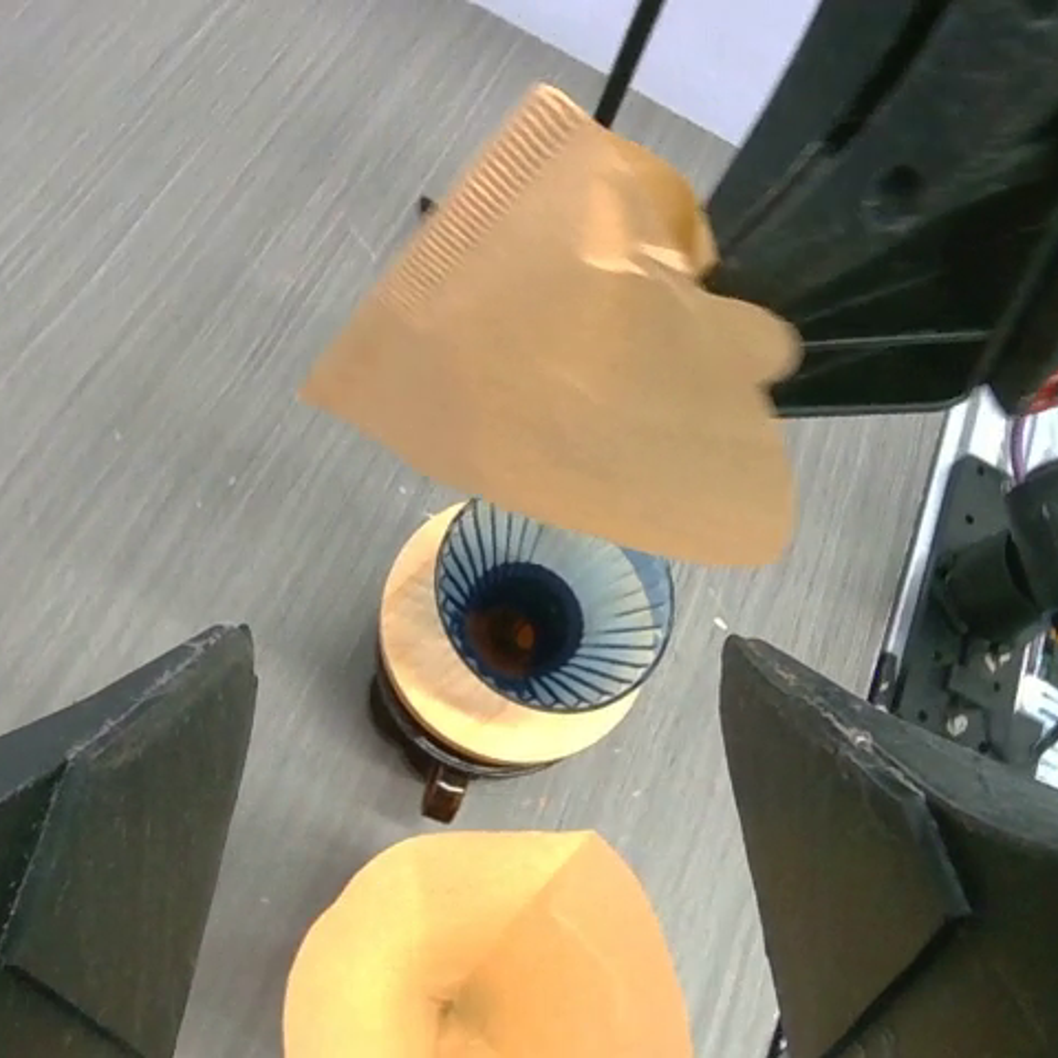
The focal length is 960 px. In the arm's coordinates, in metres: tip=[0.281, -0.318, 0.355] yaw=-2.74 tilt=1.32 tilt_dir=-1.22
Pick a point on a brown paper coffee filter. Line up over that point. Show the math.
Brown paper coffee filter: at (483, 948)
Going straight down, the gripper lands at: (347, 870)
Offset right in the image: about 0.036 m
Offset up in the image: about -0.039 m
Image right, in the arm's axes = (cos(yaw), sin(yaw)) = (cos(-2.74), sin(-2.74)) = (-0.920, -0.391)
Image up, in the arm's axes = (-sin(yaw), cos(yaw)) = (0.391, -0.920)
Move = offset right * image right + offset up * image up = 0.036 * (-0.920, -0.391) + (-0.039) * (0.391, -0.920) = (-0.048, 0.022) m
Target = tip + move = (0.281, -0.318) + (-0.048, 0.022) = (0.233, -0.296) m
Distance to move = sqrt((-0.048)^2 + 0.022^2) = 0.053 m
Lined up before moving (within 0.02 m)? 0.053 >= 0.02, so no
